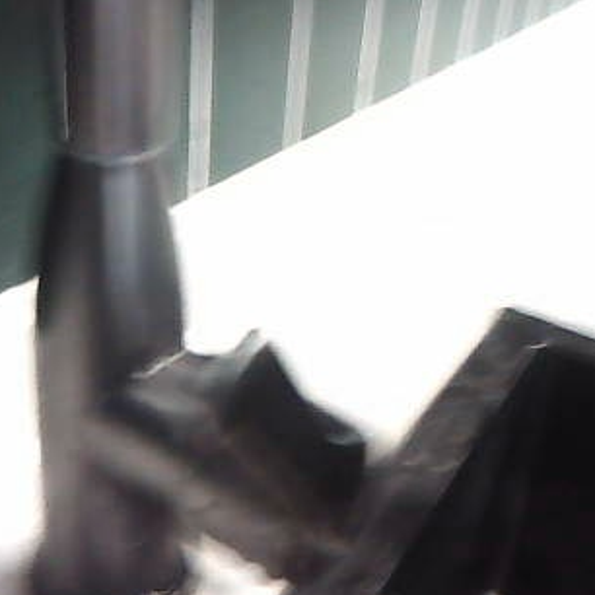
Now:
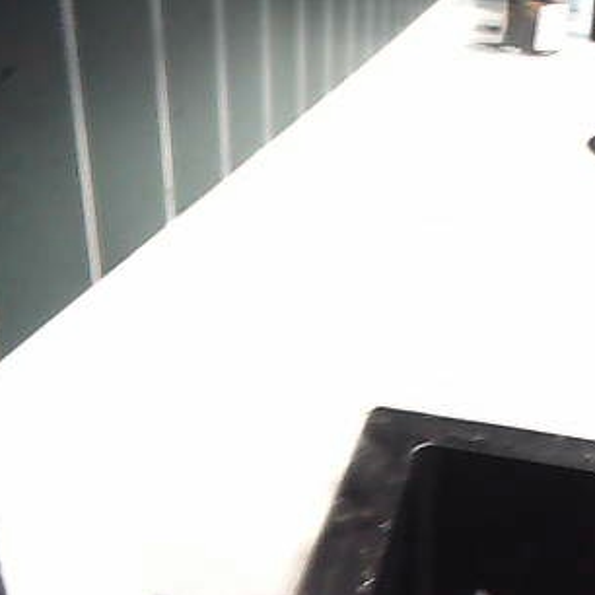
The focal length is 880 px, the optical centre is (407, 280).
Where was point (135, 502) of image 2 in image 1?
[287, 335]
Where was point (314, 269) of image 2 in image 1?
[479, 185]
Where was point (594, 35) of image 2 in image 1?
out of view
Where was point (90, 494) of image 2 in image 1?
[253, 321]
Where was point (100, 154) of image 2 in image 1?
[312, 37]
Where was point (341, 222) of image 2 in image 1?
[515, 149]
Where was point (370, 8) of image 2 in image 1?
out of view
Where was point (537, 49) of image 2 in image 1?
out of view
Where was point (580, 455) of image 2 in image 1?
out of view
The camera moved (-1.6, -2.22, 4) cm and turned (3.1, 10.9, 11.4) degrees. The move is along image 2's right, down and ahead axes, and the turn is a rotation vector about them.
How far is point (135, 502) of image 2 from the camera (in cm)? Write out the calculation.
In image 1: (287, 335)
Lens distortion: small
Without the rotation = (287, 335) rotated by (-3.1, -10.9, -11.4) degrees = (129, 427)
Parallax in y = 427 - 502 = -75 px
Pixels from centre = 427 - 280 = 147 px
Depth = (focal length * move down - pixels from centre * move ahead) / parallax = (880 * (-2.22) - 147 * 4) / (-75) = (-1953.6 - 588) / (-75) = -2541.6 / (-75) = 33.9 cm
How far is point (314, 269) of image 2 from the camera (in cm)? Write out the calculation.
In image 1: (479, 185)
Lens distortion: small
Without the rotation = (479, 185) rotated by (-3.1, -10.9, -11.4) degrees = (297, 237)
Parallax in y = 237 - 269 = -32 px
Pixels from centre = 237 - 280 = -43 px
Depth = (focal length * move down - pixels from centre * move ahead) / parallax = (880 * (-2.22) - (-43) * 4) / (-32) = (-1953.6 - (-172)) / (-32) = -1781.6 / (-32) = 55.7 cm
